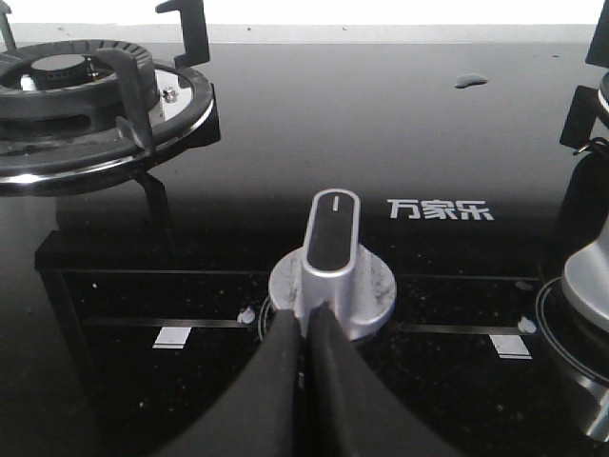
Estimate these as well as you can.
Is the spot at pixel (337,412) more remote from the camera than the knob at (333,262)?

No

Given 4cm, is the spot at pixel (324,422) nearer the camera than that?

No

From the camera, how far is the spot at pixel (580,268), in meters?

0.164m

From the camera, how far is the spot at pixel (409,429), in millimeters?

67mm

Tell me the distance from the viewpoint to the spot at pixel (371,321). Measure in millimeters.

145mm

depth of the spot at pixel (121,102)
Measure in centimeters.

27.8cm

